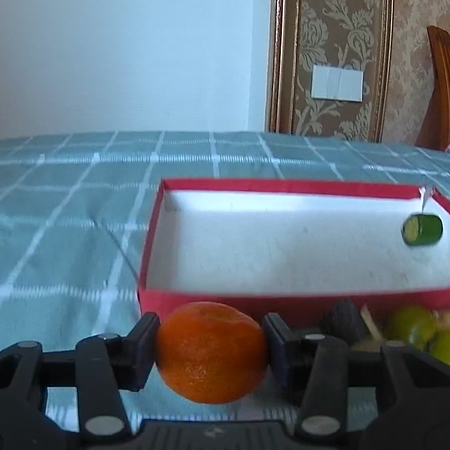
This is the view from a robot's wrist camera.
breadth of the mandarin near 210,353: 0.04 m
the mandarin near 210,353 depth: 0.12 m
